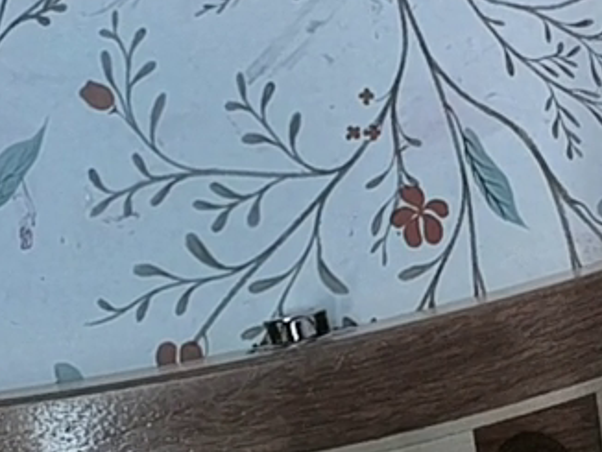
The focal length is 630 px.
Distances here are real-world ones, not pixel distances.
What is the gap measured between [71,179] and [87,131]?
1.4 centimetres

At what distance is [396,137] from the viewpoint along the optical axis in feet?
0.528

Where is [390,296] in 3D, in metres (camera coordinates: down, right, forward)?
(0.018, 0.023, 0.158)

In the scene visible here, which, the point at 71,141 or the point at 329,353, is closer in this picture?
the point at 329,353

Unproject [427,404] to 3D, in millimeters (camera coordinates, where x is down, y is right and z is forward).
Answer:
(39, 28, 132)

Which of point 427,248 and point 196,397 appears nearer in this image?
point 196,397

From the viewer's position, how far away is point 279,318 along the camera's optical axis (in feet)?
0.517

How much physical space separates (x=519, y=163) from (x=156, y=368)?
0.109m

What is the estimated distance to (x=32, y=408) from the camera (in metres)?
0.132

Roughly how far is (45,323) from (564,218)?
0.141 meters

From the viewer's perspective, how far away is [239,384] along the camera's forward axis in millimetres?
132

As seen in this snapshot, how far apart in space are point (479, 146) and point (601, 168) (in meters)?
0.036

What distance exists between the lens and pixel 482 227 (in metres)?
0.159

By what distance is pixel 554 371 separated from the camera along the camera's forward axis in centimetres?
13.2

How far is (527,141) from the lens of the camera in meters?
0.161

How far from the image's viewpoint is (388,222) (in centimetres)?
15.9

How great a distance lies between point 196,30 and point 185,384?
93mm

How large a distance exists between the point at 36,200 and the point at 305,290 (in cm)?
7.7

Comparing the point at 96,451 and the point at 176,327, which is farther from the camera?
the point at 176,327

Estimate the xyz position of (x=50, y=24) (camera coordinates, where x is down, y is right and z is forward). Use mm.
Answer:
(-58, -71, 165)

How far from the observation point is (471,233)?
159 millimetres
